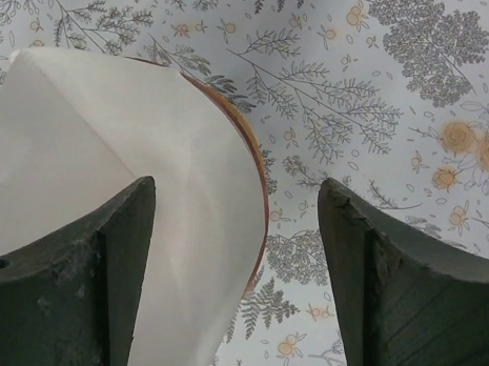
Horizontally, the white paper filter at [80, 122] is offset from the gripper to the left.
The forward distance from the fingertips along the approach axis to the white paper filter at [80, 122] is 0.012m.
